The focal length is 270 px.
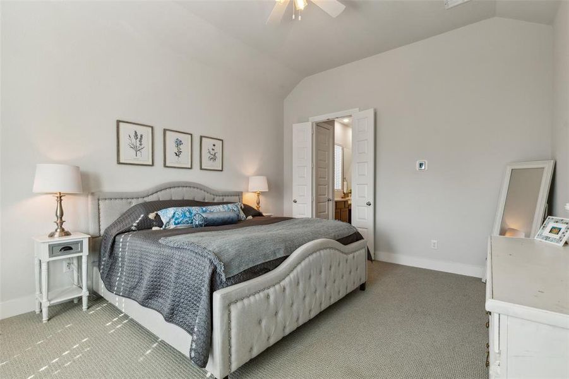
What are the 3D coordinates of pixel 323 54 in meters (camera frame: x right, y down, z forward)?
(0.59, -2.03, 4.12)

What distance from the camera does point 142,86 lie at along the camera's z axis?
3180mm

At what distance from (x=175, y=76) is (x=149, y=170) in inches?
49.1

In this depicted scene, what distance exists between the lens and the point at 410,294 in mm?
2826

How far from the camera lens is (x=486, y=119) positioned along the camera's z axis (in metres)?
3.33

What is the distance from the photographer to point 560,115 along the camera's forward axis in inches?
96.8

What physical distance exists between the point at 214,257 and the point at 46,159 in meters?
2.13

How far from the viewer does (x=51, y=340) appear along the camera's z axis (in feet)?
6.50

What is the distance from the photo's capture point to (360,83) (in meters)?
4.31

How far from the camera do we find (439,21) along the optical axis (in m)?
3.33

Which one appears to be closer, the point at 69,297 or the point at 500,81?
the point at 69,297

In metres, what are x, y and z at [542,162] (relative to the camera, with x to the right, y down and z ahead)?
(2.68, -0.29, 2.85)

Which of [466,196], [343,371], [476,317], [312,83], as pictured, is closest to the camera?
[343,371]

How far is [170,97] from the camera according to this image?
11.3 ft

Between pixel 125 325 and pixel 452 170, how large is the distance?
3.94 metres

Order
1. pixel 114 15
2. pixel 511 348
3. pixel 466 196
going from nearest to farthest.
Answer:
pixel 511 348 → pixel 114 15 → pixel 466 196

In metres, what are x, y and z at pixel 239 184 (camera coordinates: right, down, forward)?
(-0.73, -0.09, 4.39)

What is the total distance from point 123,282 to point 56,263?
944 millimetres

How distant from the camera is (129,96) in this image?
307 centimetres

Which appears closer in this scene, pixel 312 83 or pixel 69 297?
pixel 69 297

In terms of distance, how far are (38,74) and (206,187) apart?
2.05 meters

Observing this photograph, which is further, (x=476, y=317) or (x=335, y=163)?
(x=335, y=163)

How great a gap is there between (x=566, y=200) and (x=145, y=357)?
340cm
